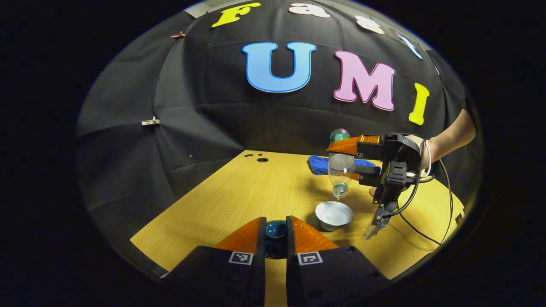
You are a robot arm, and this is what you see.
Prompt: In this photo, does the spot at (x=282, y=69) lie less than 1000 millimetres from the point the shot was taken from?
Response: Yes

Prompt: Is the spot at (x=346, y=225) or the spot at (x=160, y=171) the nearer one? Reply in plain English.
Response: The spot at (x=346, y=225) and the spot at (x=160, y=171) differ in depth, and the closer of them is the spot at (x=346, y=225).

Prompt: Looking at this photo, is the spot at (x=219, y=79) or the spot at (x=216, y=128) farther from where the picture was taken? Reply in plain English.
Response: Between the spot at (x=216, y=128) and the spot at (x=219, y=79), the one that lies farther from the camera is the spot at (x=216, y=128).

